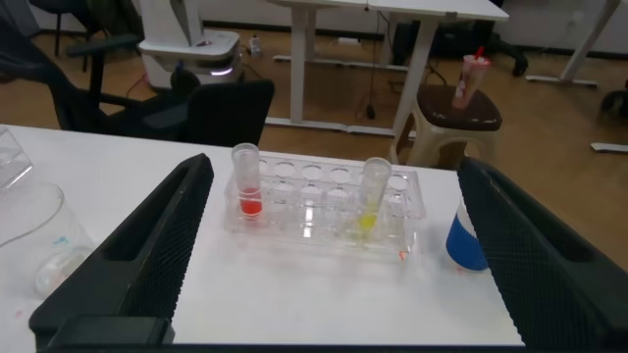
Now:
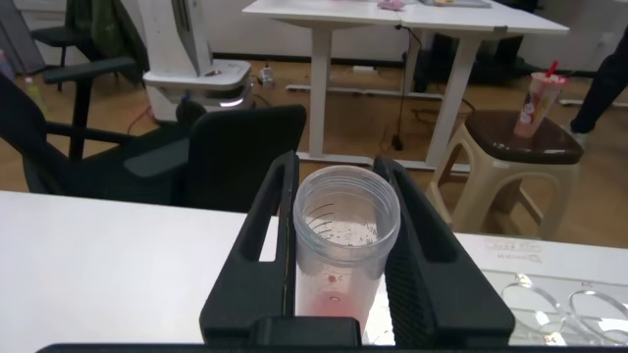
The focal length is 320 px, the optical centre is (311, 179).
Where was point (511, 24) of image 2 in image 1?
[461, 10]
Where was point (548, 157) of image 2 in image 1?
[474, 124]
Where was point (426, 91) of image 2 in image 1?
[403, 64]
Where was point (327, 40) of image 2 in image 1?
[307, 18]
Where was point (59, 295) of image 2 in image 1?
[125, 183]
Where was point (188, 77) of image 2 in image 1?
[181, 47]
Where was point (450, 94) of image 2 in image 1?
[413, 70]
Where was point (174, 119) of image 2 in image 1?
[168, 86]
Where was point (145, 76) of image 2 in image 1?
[140, 45]
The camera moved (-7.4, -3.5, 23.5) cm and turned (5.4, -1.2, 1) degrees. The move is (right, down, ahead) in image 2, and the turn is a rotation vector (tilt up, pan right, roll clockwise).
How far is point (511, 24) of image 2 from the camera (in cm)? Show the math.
Match in image 1: (461, 10)
Lens distortion: small
With the camera's turn undone = (461, 10) rotated by (-5.4, 1.2, -1) degrees = (460, 43)
Parallax in x = 460 - 511 = -51 px
Pixels from centre = 460 - 311 = 149 px
Depth = (focal length · move right - pixels from centre · move ahead) / parallax = (320 · (-7.4) - 149 · 23.5) / (-51) = (-2368 - 3501.5) / (-51) = -5869.5 / (-51) = 115.1 cm
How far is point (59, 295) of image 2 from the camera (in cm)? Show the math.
Match in image 1: (125, 183)
Lens distortion: small
With the camera's turn undone = (125, 183) rotated by (-5.4, 1.2, -1) degrees = (133, 216)
Parallax in y = 216 - 295 = -79 px
Pixels from centre = 216 - 179 = 37 px
Depth = (focal length · move down - pixels from centre · move ahead) / parallax = (320 · (-3.5) - 37 · 23.5) / (-79) = (-1120 - 869.5) / (-79) = -1989.5 / (-79) = 25.2 cm
